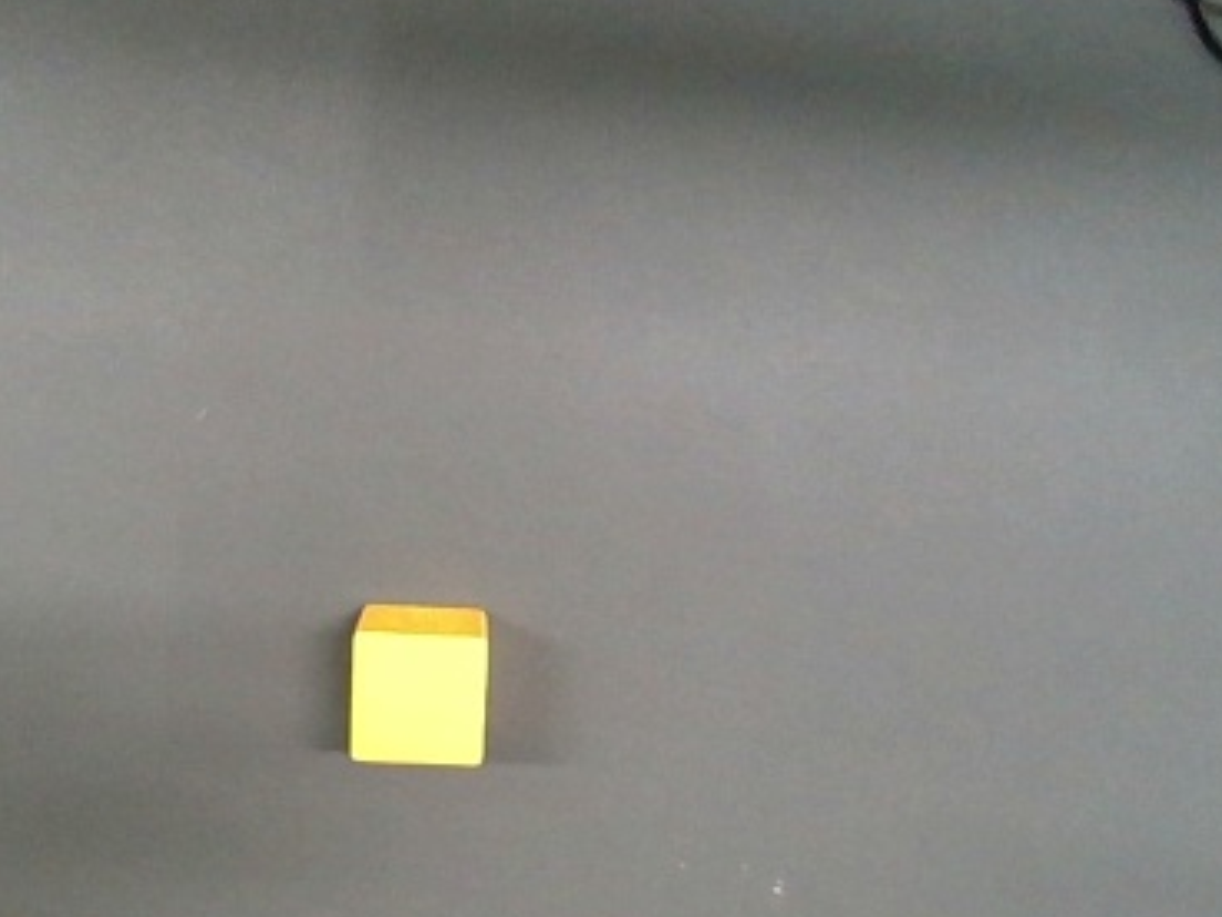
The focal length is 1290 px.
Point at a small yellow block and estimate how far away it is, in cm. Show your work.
Location: (423, 656)
Opposite edges: (352, 682), (484, 687)
Size in the image = √((484 − 352)² + (687 − 682)²) = 132 px
Real size ≈ 4.9 cm
Depth = focal length × real size / size in the image = 1290 × 4.9 / 132 = 47.9 cm
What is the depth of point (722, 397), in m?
0.510
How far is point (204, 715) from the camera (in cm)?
53.2
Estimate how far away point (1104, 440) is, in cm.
51.2
